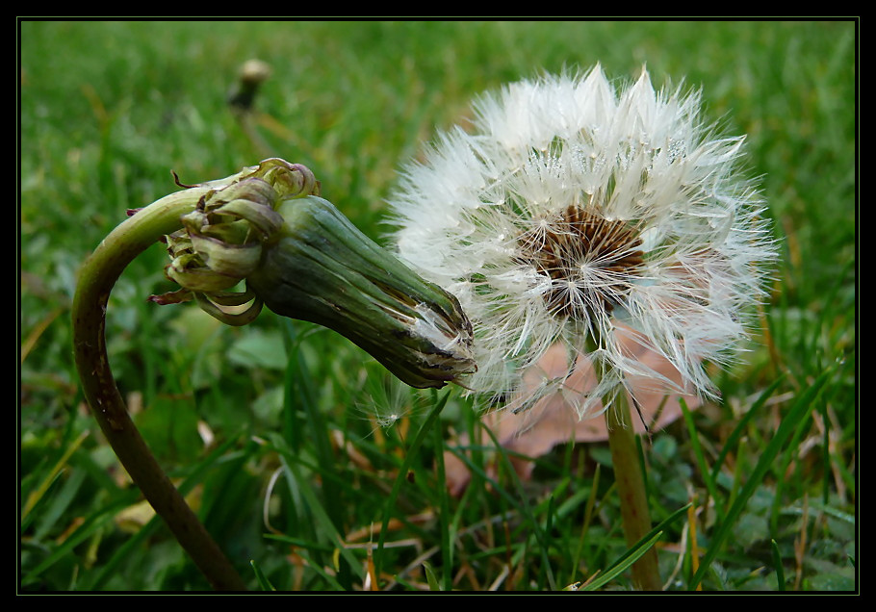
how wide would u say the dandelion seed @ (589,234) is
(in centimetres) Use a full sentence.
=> Width-wise, the dandelion seed @ (589,234) comes in at 4.4 centimetres.
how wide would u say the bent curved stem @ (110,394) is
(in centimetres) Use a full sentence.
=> Width-wise, the bent curved stem @ (110,394) comes in at 0.3 centimetres.
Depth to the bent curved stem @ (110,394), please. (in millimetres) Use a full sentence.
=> The camera sees the bent curved stem @ (110,394) at a depth of 125 millimetres.
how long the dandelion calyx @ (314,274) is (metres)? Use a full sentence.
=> Measured along its longest side, the dandelion calyx @ (314,274) is about 0.033 metres.
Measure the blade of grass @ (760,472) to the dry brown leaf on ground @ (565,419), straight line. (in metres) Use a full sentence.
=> The distance from the blade of grass @ (760,472) to the dry brown leaf on ground @ (565,419) is 0.030 metres.
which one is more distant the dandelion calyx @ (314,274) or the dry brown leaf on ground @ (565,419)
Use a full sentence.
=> Comparing the dry brown leaf on ground @ (565,419) and the dandelion calyx @ (314,274), the more distant object is the dry brown leaf on ground.
